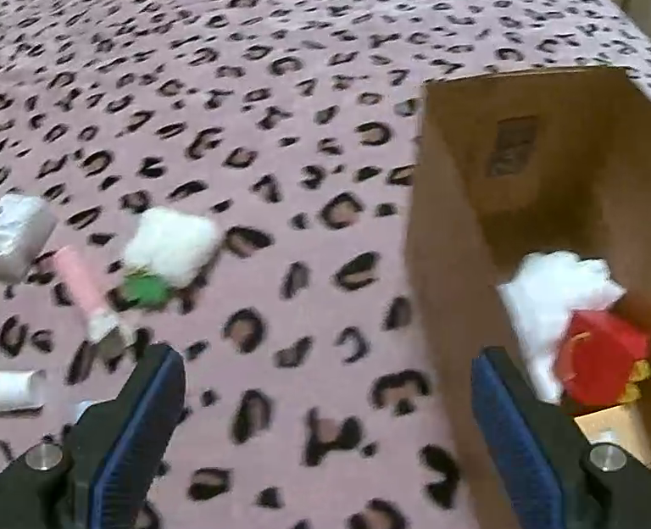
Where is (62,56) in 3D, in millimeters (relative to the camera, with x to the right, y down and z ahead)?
(-399, -304, 665)

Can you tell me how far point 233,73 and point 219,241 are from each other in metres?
0.262

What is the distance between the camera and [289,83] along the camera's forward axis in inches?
22.03

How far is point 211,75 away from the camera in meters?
0.580

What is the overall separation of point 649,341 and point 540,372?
79mm

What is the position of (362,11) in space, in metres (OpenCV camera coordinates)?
(0.053, -0.360, 0.679)

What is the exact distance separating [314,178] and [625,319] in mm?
286

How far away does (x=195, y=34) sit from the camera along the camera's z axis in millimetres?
650

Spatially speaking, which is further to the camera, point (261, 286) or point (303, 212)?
point (303, 212)

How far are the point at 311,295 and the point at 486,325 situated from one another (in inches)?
7.23

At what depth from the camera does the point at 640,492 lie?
0.067 meters

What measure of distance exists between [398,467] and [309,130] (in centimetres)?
33.0

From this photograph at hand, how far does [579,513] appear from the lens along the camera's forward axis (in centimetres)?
6.9

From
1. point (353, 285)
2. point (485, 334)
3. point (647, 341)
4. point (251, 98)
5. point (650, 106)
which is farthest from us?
point (251, 98)

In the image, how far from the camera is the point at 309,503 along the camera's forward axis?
30.6 centimetres

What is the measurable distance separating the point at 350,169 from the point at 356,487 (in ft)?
0.905

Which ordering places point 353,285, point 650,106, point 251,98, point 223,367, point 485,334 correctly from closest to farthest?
point 485,334, point 650,106, point 223,367, point 353,285, point 251,98

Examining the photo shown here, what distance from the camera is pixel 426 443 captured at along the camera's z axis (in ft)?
1.065

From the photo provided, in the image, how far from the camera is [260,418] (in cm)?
33.9

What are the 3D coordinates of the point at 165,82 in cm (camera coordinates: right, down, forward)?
(-19.3, -21.5, 57.6)

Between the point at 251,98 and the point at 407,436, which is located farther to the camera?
the point at 251,98

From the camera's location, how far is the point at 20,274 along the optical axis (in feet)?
1.344

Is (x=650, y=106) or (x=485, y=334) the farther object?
(x=650, y=106)
